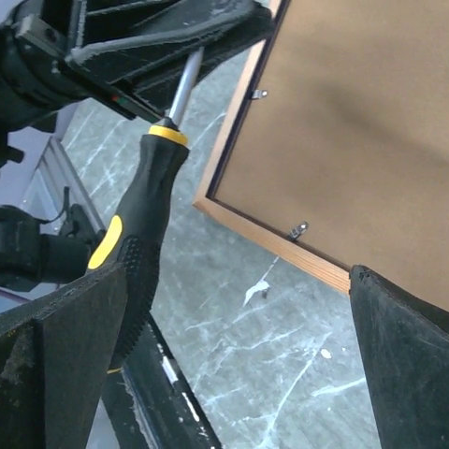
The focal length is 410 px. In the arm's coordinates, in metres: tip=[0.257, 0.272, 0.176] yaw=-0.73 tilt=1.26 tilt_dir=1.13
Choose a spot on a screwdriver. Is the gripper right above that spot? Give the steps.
Screwdriver: at (129, 247)
Spot straight below the gripper: (404, 301)
Offset right in the picture ≈ -0.035 m
Offset up in the picture ≈ 0.010 m
Picture right, in the arm's axes = (cos(yaw), sin(yaw)) = (cos(-0.73), sin(-0.73)) = (0.745, -0.667)
Picture up, in the arm's axes = (-sin(yaw), cos(yaw)) = (0.667, 0.745)
Move = offset right × picture right + offset up × picture up = -0.035 × (0.745, -0.667) + 0.010 × (0.667, 0.745) = (-0.019, 0.031) m
New position = tip + move = (0.257, 0.272) + (-0.019, 0.031) = (0.238, 0.303) m
Length of the move = √((-0.019)² + 0.031²) = 0.036 m
Lined up (within 0.02 m)? 0.036 ≥ 0.02, so no
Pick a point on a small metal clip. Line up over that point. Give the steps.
Small metal clip: at (297, 231)
Spot straight below the gripper: (404, 301)
Offset right in the picture ≈ -0.076 m
Offset up in the picture ≈ 0.058 m
Picture right, in the arm's axes = (cos(yaw), sin(yaw)) = (cos(-0.73), sin(-0.73)) = (0.745, -0.667)
Picture up, in the arm's axes = (-sin(yaw), cos(yaw)) = (0.667, 0.745)
Move = offset right × picture right + offset up × picture up = -0.076 × (0.745, -0.667) + 0.058 × (0.667, 0.745) = (-0.018, 0.094) m
New position = tip + move = (0.257, 0.272) + (-0.018, 0.094) = (0.239, 0.366) m
Length of the move = √((-0.018)² + 0.094²) = 0.096 m
Lined up before moving (within 0.02 m)? 0.096 ≥ 0.02, so no
